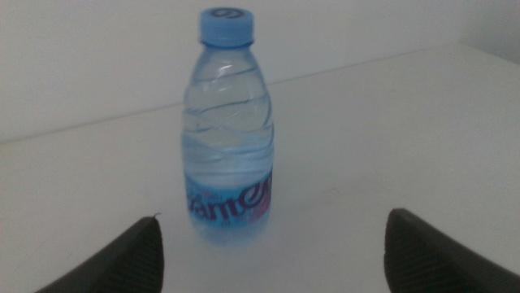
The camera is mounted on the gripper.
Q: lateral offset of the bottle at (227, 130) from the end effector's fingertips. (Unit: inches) 1.0 in left
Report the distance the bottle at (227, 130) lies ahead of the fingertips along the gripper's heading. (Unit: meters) 0.119 m
